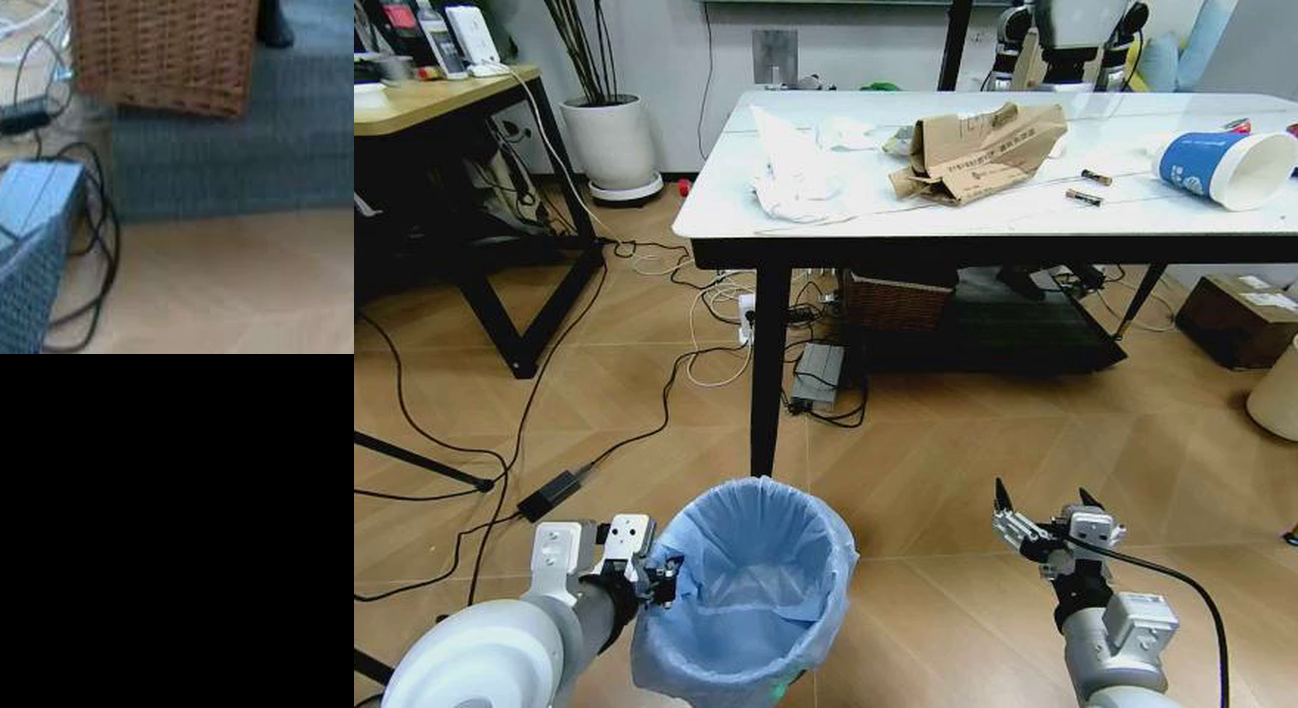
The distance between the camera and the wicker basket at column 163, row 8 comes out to 90.3 centimeters.
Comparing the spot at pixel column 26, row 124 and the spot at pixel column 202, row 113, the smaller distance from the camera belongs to the spot at pixel column 202, row 113.
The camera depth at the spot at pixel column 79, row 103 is 130.5 centimeters.
